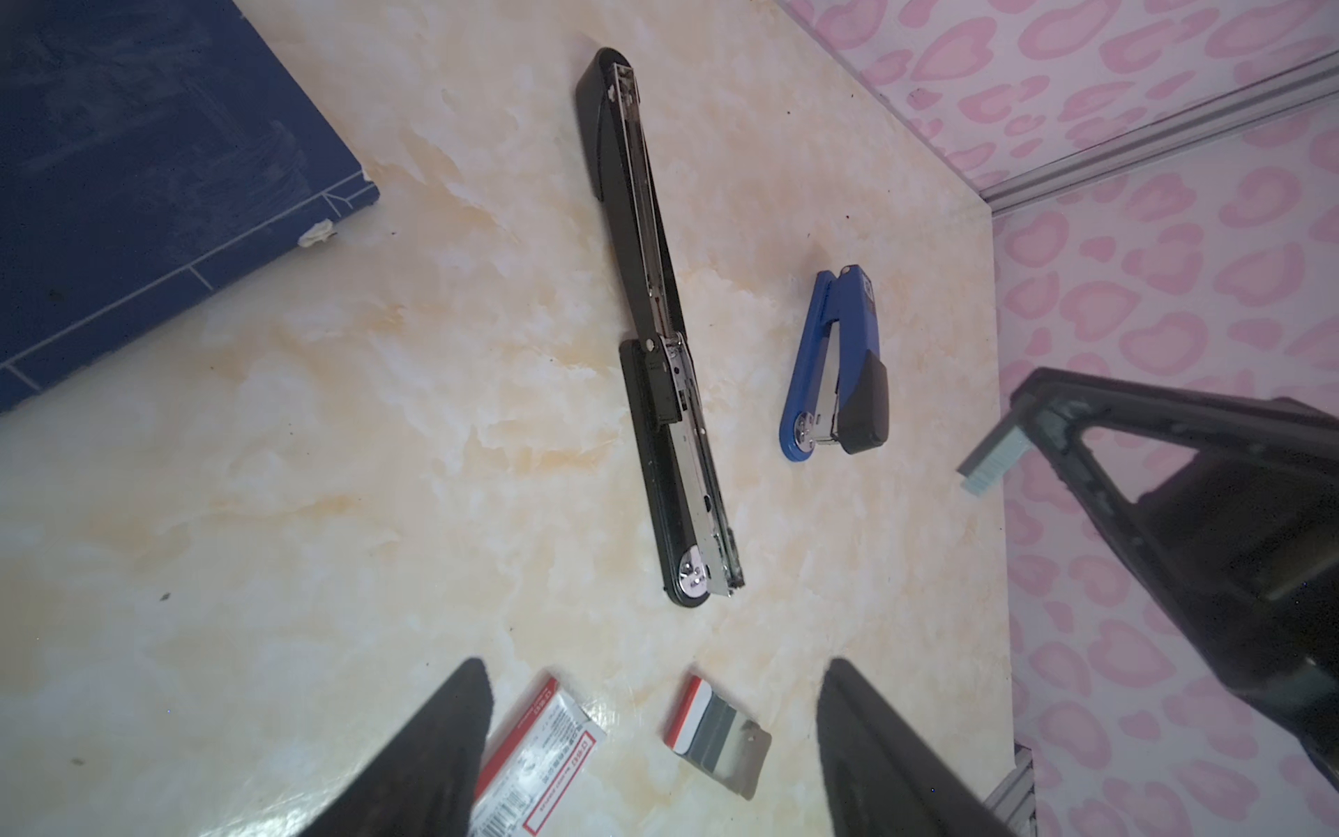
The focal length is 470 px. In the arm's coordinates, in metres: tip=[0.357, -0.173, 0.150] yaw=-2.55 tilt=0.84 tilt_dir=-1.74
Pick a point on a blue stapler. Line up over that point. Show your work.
Blue stapler: at (834, 370)
Going straight down, the gripper lands at: (448, 571)
Gap right in the image ≈ 0.272 m
Gap up in the image ≈ 0.112 m
Image right, in the arm's axes = (cos(yaw), sin(yaw)) = (cos(-2.55), sin(-2.55)) = (-0.830, -0.558)
Image up, in the arm's axes = (-sin(yaw), cos(yaw)) = (0.558, -0.830)
Move = gap right × image right + gap up × image up = 0.272 × (-0.830, -0.558) + 0.112 × (0.558, -0.830) = (-0.163, -0.245) m
Goal = tip + move = (0.357, -0.173) + (-0.163, -0.245) = (0.194, -0.418) m
Length of the move = √((-0.163)² + (-0.245)²) = 0.294 m
Lined up already (within 0.02 m)? 0.294 ≥ 0.02, so no
